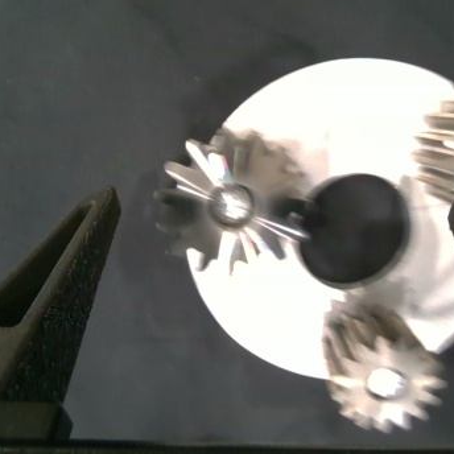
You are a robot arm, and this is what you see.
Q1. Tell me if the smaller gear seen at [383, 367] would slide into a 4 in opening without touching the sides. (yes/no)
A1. yes

